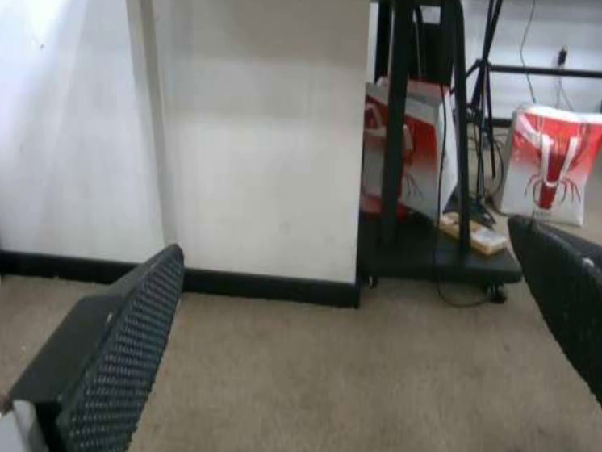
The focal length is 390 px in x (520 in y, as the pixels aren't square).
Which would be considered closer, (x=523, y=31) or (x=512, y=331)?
(x=512, y=331)

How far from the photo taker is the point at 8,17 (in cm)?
81.9

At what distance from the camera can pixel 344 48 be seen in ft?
2.54

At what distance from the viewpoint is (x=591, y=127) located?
4.247 feet

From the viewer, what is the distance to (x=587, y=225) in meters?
1.39

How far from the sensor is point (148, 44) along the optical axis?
739mm

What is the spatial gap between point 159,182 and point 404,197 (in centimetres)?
66.4

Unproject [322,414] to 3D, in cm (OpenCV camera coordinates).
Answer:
(3.9, 24.5, 68.8)

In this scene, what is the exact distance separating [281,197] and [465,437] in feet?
1.64

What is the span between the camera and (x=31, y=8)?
2.655 ft

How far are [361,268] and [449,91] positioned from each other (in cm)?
42.6

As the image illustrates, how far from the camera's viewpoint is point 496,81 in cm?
259.3

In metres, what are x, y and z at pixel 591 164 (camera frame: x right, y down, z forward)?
(1.001, -0.159, 1.310)

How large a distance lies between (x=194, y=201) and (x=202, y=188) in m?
0.03

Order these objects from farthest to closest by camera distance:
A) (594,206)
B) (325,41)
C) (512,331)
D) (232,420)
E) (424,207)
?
(594,206) > (424,207) > (512,331) > (325,41) > (232,420)

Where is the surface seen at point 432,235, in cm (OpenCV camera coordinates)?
(36.4, 2.0, 107.0)

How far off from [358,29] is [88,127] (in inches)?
24.10

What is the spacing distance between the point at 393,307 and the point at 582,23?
2553 millimetres

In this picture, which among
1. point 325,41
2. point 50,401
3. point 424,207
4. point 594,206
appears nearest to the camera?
point 50,401

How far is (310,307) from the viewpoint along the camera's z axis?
929 millimetres

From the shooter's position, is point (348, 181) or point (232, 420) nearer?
point (232, 420)

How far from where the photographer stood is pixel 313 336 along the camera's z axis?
0.85 metres
